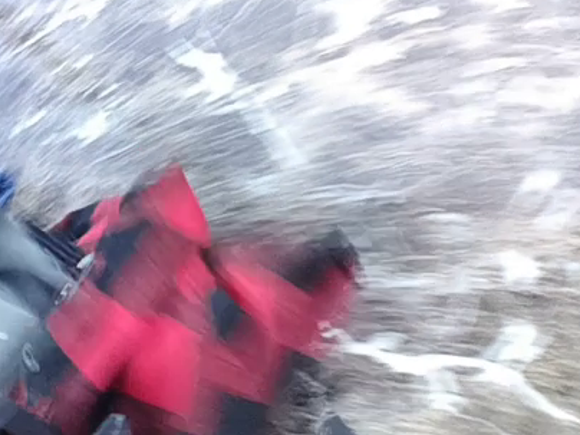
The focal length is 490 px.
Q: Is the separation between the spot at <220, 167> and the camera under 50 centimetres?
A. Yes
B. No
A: A
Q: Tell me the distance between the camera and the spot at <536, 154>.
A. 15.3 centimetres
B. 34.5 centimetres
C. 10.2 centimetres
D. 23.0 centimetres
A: D
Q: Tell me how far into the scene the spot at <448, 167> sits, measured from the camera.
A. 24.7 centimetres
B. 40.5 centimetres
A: A
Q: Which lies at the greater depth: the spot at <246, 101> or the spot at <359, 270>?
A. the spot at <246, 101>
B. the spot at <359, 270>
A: A
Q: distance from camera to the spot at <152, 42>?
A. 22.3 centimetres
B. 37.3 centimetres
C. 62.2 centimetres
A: B
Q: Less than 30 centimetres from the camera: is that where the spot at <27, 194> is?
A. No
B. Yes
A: A
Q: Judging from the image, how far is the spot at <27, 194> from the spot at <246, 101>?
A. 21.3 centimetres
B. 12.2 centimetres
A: A
